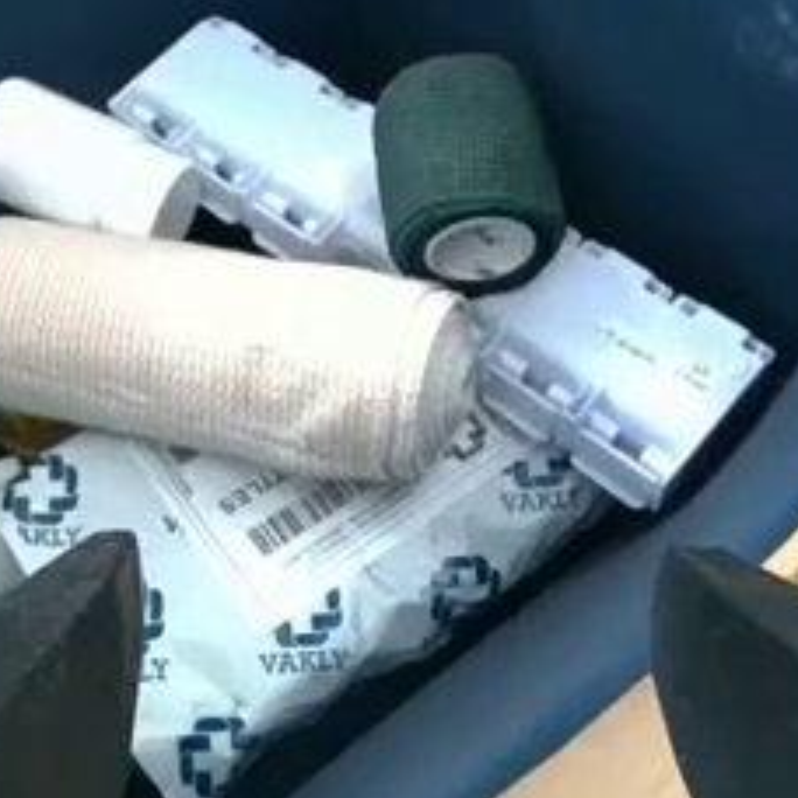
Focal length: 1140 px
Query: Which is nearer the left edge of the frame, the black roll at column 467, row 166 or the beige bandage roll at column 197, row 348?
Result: the beige bandage roll
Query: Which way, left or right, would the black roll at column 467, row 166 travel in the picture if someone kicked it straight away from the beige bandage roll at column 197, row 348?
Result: right
